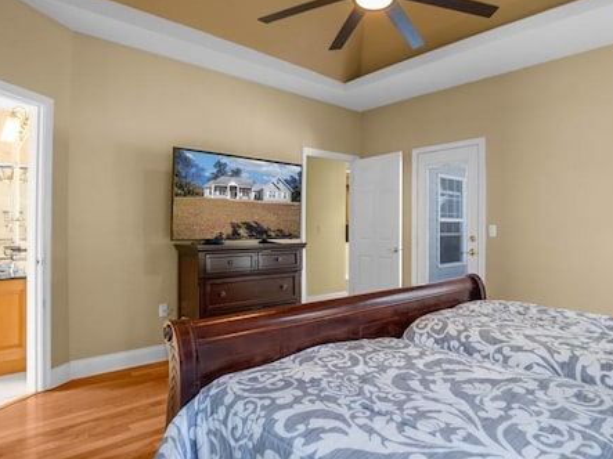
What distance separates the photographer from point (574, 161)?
130 inches

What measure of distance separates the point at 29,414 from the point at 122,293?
1.04 meters

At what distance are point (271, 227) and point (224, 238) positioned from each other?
53cm

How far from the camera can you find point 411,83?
4.17m

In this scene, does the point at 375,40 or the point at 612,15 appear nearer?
the point at 612,15

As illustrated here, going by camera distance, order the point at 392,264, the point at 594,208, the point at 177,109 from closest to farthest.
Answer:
the point at 594,208 → the point at 177,109 → the point at 392,264

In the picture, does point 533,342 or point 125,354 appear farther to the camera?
point 125,354

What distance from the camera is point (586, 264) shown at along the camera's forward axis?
10.6ft

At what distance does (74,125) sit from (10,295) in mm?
1496

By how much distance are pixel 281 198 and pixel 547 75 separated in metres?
2.83

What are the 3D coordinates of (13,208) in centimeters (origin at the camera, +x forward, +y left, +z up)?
(492, 332, 25)

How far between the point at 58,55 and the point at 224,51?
125 centimetres

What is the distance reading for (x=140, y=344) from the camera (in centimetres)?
368

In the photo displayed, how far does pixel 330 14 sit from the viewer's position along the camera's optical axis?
399 cm

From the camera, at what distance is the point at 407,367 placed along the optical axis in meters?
1.33

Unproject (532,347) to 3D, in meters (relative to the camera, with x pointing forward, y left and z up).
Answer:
(1.43, -0.85, -0.45)

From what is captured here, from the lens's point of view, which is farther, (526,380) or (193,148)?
(193,148)

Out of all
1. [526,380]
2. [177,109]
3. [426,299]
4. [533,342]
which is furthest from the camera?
[177,109]

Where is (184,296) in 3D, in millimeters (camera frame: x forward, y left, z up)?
(3698, 1066, -594)

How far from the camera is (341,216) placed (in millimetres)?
6447

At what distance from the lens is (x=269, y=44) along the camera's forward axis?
389 cm

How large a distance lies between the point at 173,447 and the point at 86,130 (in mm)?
2932

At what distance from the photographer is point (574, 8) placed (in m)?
2.71
